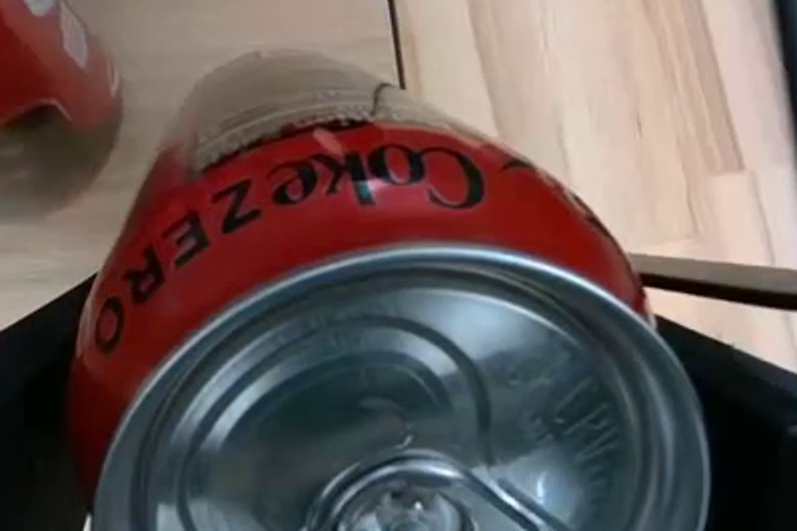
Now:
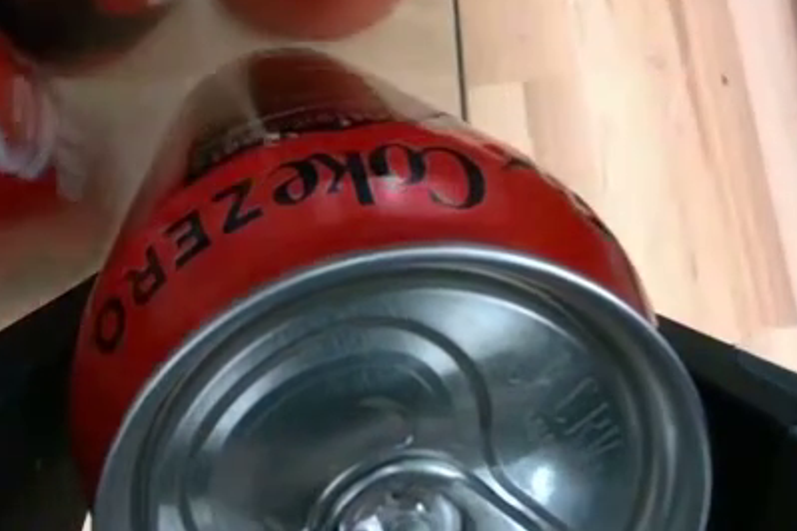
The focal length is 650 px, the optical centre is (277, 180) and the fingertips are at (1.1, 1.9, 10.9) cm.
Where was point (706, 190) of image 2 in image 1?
[648, 45]
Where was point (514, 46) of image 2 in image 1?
out of view
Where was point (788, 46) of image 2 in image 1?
out of view
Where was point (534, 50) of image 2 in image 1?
out of view
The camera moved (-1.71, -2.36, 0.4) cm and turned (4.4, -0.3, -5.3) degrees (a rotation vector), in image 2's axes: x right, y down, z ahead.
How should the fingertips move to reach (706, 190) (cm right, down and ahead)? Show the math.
Same point in image 1: (648, 45)
Lens distortion: small
With the camera's turn undone = (648, 45) rotated by (-4.4, 0.3, 5.3) degrees = (657, 130)
Disparity in y = 130 - 190 = -60 px
Pixels from centre = 130 - 180 = -50 px
Depth = (focal length * move down - pixels from centre * move ahead) / disparity = (650 * (-2.36) - (-50) * 0.4) / (-60) = (-1534 - (-20)) / (-60) = -1514 / (-60) = 25.2 cm
Right of the camera ~ 16.8 cm
Down from the camera ~ 0.4 cm
Offset = (right, down, depth) - fingertips = (16.8, 0.4, 25.2) - (1.1, 1.9, 10.9) = (15.7, -1.5, 14.3) cm
Between the fingers? no
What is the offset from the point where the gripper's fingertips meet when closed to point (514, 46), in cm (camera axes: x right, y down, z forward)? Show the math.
Same point in image 1: out of view, so can't triangulate
Estimated depth ~ 24.8 cm
Right of the camera = (x - centre x) * depth / focal length = (514 - 277) * 24.8 / 650 = 9.0 cm
Down from the camera = (y - centre y) * depth / focal length = (46 - 180) * 24.8 / 650 = -5.1 cm
Offset = (right, down, depth) - fingertips = (9.0, -5.1, 24.8) - (1.1, 1.9, 10.9) = (7.9, -7.0, 13.9) cm
Between the fingers? no
